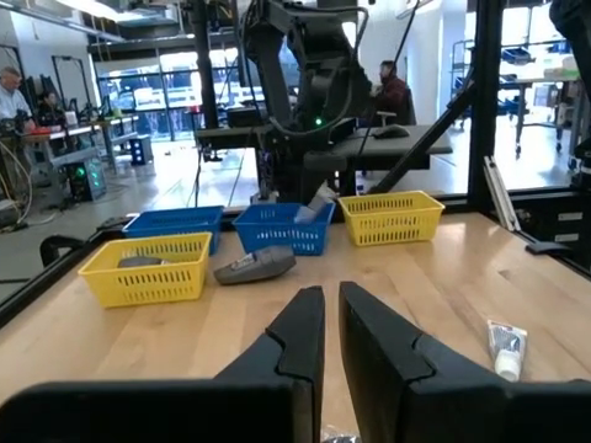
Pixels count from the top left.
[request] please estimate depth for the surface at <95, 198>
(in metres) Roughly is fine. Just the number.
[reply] 3.67
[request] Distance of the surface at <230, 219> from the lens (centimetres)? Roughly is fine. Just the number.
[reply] 77
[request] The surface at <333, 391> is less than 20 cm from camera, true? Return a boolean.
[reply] False
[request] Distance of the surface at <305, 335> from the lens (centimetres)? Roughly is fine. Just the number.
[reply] 7
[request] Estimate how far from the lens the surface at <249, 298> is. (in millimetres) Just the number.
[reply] 506
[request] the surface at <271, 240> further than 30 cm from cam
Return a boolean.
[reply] True
